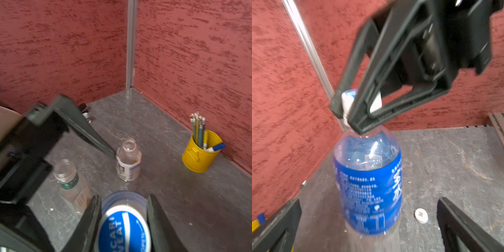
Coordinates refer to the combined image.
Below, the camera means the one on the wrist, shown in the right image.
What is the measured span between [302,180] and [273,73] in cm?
44.0

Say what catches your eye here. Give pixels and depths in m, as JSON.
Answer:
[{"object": "blue-labelled bottle", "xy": [370, 189], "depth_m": 0.108}]

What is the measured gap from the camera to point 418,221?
1.225 feet

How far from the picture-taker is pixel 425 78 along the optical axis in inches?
4.12

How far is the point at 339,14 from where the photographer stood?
583 millimetres

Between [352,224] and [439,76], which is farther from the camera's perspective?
[352,224]

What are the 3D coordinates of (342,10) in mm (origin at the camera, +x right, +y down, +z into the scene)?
(-149, -447, 572)

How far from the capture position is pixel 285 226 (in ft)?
0.241

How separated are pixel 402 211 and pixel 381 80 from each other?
16.13 inches

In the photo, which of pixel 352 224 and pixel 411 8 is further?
pixel 352 224

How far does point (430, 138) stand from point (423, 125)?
0.148 meters

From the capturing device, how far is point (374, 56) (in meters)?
0.088

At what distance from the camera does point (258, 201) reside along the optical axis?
1.513 feet

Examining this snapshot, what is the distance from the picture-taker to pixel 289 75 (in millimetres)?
596

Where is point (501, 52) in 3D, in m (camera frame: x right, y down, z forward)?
(0.413, -0.232, 0.510)

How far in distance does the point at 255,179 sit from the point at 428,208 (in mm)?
563

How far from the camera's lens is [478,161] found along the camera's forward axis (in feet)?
1.547

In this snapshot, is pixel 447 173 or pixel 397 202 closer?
pixel 397 202
